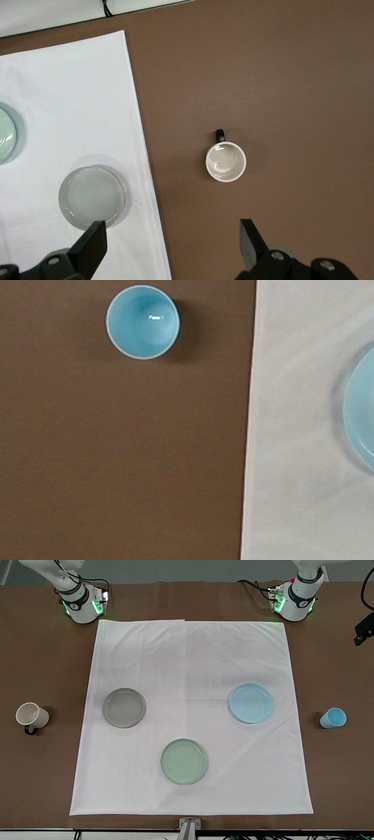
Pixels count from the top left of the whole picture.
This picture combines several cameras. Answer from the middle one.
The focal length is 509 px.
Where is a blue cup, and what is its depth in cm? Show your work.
Position in the image: (143, 323)
Edge pixels: (143, 285), (143, 359)
Size in pixels = 359 − 285 = 74 px
Real size ≈ 8.2 cm
Distance from the camera = focal length × real size ÷ size in pixels = 509 × 8.2 ÷ 74 = 56.4 cm
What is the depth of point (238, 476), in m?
0.635
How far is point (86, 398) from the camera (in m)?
0.623
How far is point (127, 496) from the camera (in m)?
0.641
